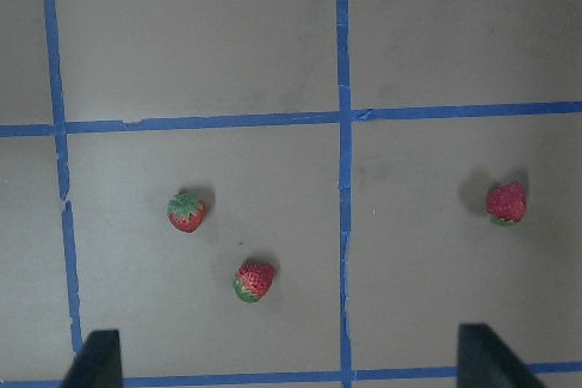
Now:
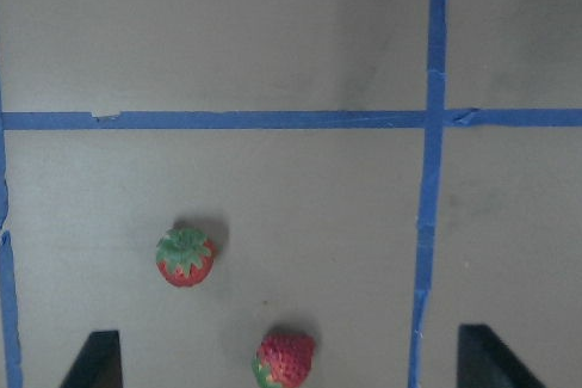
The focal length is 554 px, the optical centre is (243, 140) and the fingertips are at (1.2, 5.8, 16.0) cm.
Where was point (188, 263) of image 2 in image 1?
[188, 213]
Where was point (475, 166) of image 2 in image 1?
[374, 146]
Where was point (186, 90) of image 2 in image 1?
[183, 103]
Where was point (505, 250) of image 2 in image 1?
[398, 202]
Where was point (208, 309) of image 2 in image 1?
[202, 248]
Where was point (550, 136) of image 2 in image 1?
[422, 125]
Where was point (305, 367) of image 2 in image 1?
[268, 284]
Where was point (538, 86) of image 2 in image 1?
[411, 93]
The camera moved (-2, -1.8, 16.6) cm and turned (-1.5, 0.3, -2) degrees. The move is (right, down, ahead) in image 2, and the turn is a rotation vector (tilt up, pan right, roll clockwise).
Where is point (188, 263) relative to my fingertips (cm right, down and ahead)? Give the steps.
Same point in image 1: (188, 213)
Lens distortion: small
Without the rotation = (188, 213) rotated by (1.5, -0.3, 2) degrees = (183, 196)
Disparity in y = 196 - 263 = -67 px
Pixels from centre = 196 - 140 = 56 px
Depth = (focal length × move down - pixels from centre × move ahead) / disparity = (554 × (-1.8) - 56 × 16.6) / (-67) = (-997.2 - 929.6) / (-67) = -1926.8 / (-67) = 28.8 cm
Right of the camera = (x - centre x) × depth / focal length = (188 - 243) × 28.8 / 554 = -2.9 cm
Down from the camera = (y - centre y) × depth / focal length = (263 - 140) × 28.8 / 554 = 6.4 cm
Offset = (right, down, depth) - fingertips = (-2.9, 6.4, 28.8) - (1.2, 5.8, 16.0) = (-4.1, 0.6, 12.8) cm
Between the fingers? no
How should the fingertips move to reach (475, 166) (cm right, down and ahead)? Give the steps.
Same point in image 1: (374, 146)
Lens distortion: small
Without the rotation = (374, 146) rotated by (1.5, -0.3, 2) degrees = (371, 136)
Disparity in x = 371 - 475 = -104 px
Pixels from centre = 371 - 243 = 128 px
Depth = (focal length × move right - pixels from centre × move ahead) / disparity = (554 × (-2) - 128 × 16.6) / (-104) = (-1108 - 2124.8) / (-104) = -3232.8 / (-104) = 31.1 cm
Right of the camera = (x - centre x) × depth / focal length = (475 - 243) × 31.1 / 554 = 13.0 cm
Down from the camera = (y - centre y) × depth / focal length = (166 - 140) × 31.1 / 554 = 1.5 cm
Offset = (right, down, depth) - fingertips = (13.0, 1.5, 31.1) - (1.2, 5.8, 16.0) = (11.8, -4.3, 15.1) cm
Between the fingers? no
